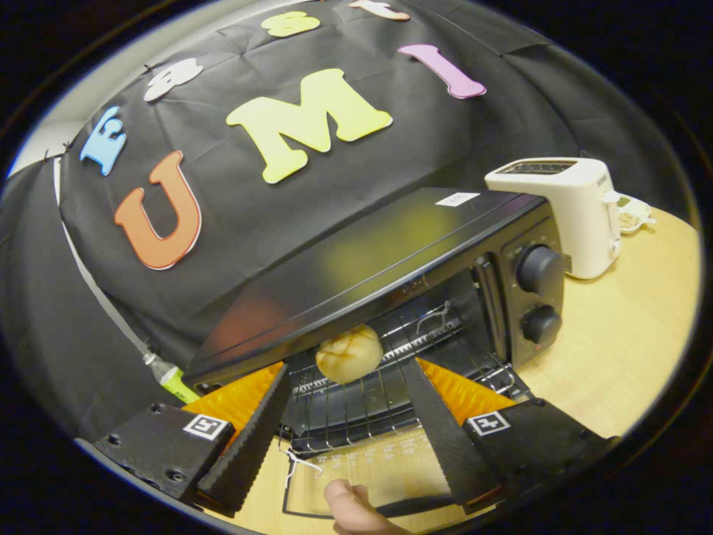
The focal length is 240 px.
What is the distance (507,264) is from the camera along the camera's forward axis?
12.2 centimetres

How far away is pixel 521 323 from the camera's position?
145 millimetres

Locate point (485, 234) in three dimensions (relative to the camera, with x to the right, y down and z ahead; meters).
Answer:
(0.068, -0.021, 0.115)

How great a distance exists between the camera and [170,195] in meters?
0.468

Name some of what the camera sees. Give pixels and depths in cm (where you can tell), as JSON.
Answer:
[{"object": "wire rack", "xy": [379, 397]}, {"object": "bare wooden table", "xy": [616, 349]}, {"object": "black toaster oven", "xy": [386, 245], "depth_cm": 17.7}, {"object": "green-labelled bottle", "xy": [169, 377], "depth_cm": 28.1}, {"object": "white slot toaster", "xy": [564, 215]}, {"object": "small dish", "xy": [633, 215]}]

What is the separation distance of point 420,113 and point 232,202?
1.661 ft

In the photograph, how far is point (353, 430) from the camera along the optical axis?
19.9 cm

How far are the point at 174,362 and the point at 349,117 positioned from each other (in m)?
0.965

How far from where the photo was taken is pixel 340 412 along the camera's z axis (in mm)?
228

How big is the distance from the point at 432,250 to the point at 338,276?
7.1 centimetres

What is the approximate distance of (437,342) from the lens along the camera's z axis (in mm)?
256

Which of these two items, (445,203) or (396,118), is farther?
(396,118)

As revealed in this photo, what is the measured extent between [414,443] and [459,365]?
4.19 inches

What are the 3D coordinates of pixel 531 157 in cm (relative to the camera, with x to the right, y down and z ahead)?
(51.2, -37.2, 49.8)

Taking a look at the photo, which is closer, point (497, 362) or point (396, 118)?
point (497, 362)

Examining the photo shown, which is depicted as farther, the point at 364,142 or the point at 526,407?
the point at 364,142

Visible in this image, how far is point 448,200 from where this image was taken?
204mm

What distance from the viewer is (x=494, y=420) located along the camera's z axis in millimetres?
61
